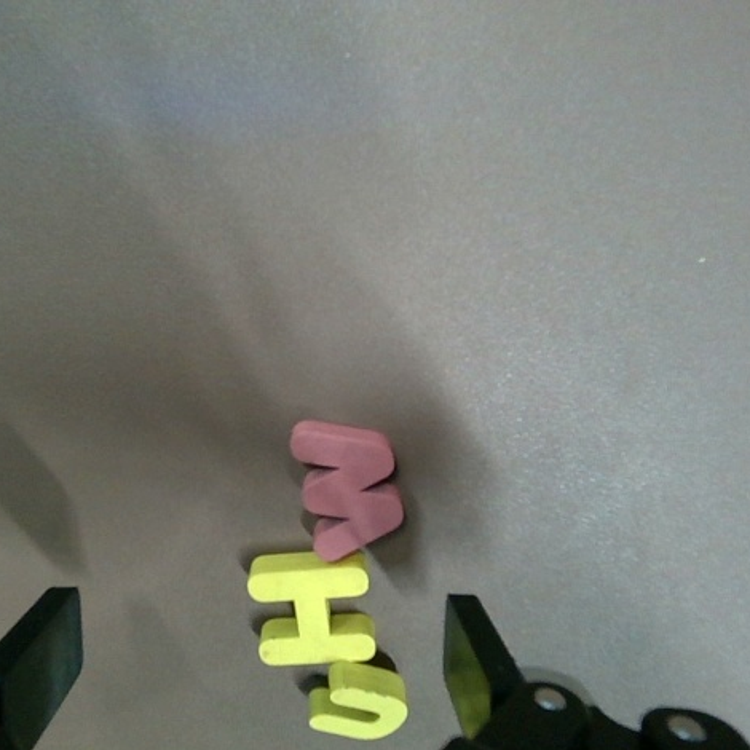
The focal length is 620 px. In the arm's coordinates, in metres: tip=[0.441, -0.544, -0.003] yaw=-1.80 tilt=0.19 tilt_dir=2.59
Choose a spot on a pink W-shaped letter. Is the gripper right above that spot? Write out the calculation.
Pink W-shaped letter: pixel (347, 490)
Where the gripper would land: (265, 618)
Error right in the picture: about 0.021 m
Error up in the picture: about 0.040 m
Picture right, in the arm's axes = (cos(yaw), sin(yaw)) = (cos(-1.80), sin(-1.80)) = (-0.227, -0.974)
Picture up, in the arm's axes = (-sin(yaw), cos(yaw)) = (0.974, -0.227)
Move = error right * picture right + error up * picture up = 0.021 * (-0.227, -0.974) + 0.040 * (0.974, -0.227) = (0.034, -0.030) m
Goal = tip + move = (0.441, -0.544) + (0.034, -0.030) = (0.475, -0.574) m
Distance to move = sqrt(0.034^2 + (-0.030)^2) = 0.045 m
Lined up (within 0.02 m)? 0.045 >= 0.02, so no
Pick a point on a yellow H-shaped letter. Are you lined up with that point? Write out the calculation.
Yellow H-shaped letter: pixel (310, 639)
Where the gripper would land: (265, 618)
Error right in the picture: about 0.012 m
Error up in the picture: about -0.003 m
Picture right, in the arm's axes = (cos(yaw), sin(yaw)) = (cos(-1.80), sin(-1.80)) = (-0.227, -0.974)
Picture up, in the arm's axes = (-sin(yaw), cos(yaw)) = (0.974, -0.227)
Move = error right * picture right + error up * picture up = 0.012 * (-0.227, -0.974) + (-0.003) * (0.974, -0.227) = (-0.006, -0.011) m
Goal = tip + move = (0.441, -0.544) + (-0.006, -0.011) = (0.435, -0.555) m
Distance to move = sqrt((-0.006)^2 + (-0.011)^2) = 0.013 m
Lined up (within 0.02 m)? 0.013 < 0.02, so yes
